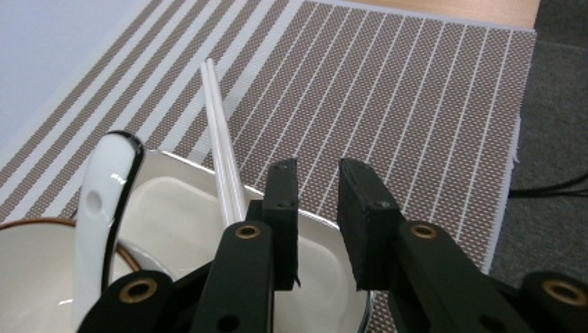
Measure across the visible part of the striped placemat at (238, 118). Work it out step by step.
Real span ≈ 29.6 cm
Opposite edges: (63, 100), (511, 147)
Apparent span = √((511 - 63)² + (147 - 100)²) = 450 px
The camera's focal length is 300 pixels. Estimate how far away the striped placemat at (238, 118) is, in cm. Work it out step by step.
Depth = focal length · real span / apparent span = 300 · 29.6 / 450 = 19.7 cm
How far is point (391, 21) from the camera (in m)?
0.203
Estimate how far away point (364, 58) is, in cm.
19.3
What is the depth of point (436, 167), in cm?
15.4
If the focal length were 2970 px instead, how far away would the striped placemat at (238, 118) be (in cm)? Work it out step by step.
Depth = focal length · real span / apparent span = 2970 · 29.6 / 450 = 195.4 cm
